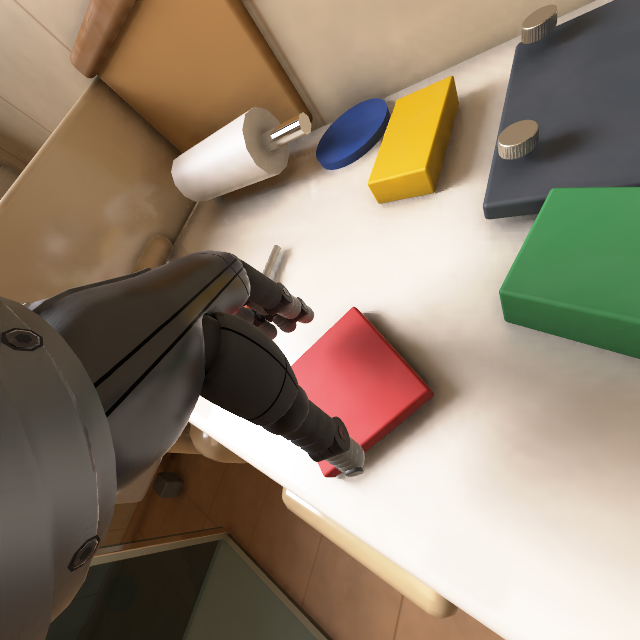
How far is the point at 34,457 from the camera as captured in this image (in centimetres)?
3.2

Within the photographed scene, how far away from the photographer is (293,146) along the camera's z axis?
40.0 cm

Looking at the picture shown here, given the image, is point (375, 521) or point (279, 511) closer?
point (375, 521)

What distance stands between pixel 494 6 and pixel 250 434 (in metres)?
0.398

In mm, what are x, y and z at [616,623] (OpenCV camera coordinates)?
(102, 104, 96)

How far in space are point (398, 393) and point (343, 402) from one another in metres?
0.036

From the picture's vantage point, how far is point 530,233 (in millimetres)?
131

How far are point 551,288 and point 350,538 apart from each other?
0.433m

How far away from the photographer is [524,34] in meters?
0.181

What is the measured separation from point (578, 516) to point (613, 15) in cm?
27.8

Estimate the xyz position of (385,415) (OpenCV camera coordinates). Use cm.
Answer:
(3.7, 5.4, 15.6)

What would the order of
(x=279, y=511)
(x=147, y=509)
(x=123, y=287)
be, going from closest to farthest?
(x=123, y=287)
(x=279, y=511)
(x=147, y=509)

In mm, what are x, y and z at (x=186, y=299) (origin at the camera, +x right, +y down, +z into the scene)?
(-34, -5, 71)

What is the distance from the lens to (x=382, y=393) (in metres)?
0.162

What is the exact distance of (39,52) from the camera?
41.2cm

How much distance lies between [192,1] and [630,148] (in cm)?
39.5

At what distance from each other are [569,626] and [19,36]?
791mm

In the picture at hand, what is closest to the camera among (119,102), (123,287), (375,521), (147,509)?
(123,287)

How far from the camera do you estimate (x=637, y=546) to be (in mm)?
100

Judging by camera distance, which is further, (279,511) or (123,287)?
(279,511)

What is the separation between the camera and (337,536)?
41.1cm

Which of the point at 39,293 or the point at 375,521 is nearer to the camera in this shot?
the point at 375,521

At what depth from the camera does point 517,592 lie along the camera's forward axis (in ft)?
0.364
